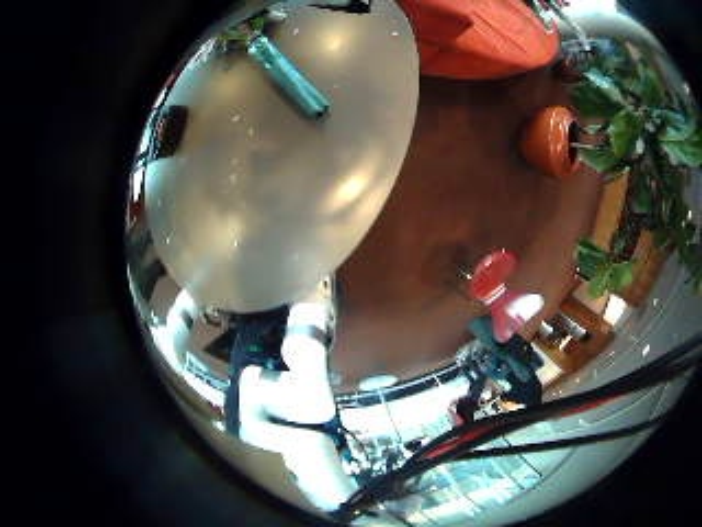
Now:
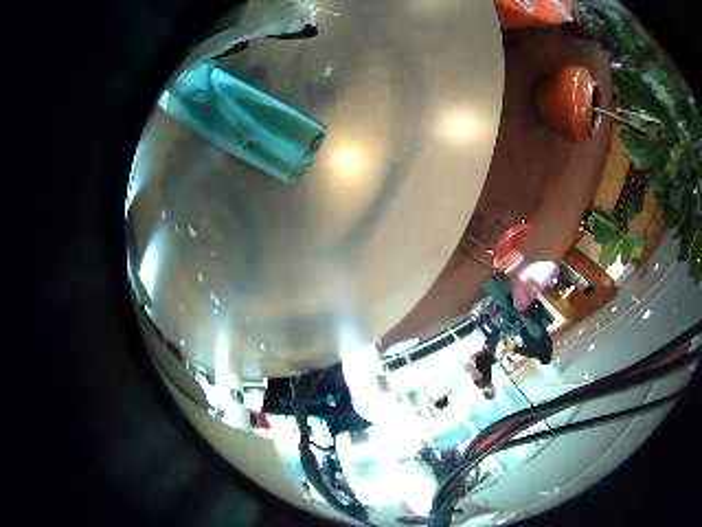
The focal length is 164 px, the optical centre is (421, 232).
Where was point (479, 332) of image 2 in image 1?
[463, 378]
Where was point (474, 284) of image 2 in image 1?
[461, 325]
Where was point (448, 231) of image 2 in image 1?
[380, 174]
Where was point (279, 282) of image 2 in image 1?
[281, 175]
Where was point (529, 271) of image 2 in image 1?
[514, 305]
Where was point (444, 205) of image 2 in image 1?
[376, 155]
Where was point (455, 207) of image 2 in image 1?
[383, 158]
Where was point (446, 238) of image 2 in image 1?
[379, 179]
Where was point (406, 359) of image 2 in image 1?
[381, 398]
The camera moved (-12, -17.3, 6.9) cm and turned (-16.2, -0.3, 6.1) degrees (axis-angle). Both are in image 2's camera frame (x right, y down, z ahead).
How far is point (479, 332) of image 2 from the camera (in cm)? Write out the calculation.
Same point in image 1: (463, 378)
Lens distortion: too large to triangulate
Estimated depth ≈ 289.9 cm
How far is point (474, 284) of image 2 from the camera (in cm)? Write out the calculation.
Same point in image 1: (461, 325)
Lens distortion: too large to triangulate
Estimated depth ≈ 222.1 cm
